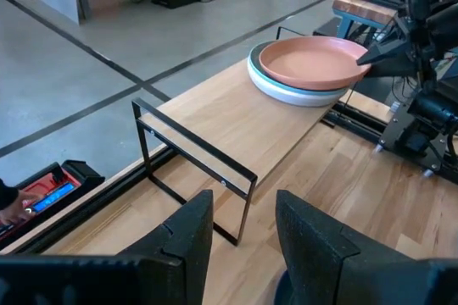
Are my finger tips less than 100 mm off from the shelf board at (230, 119)? True or false?
False.
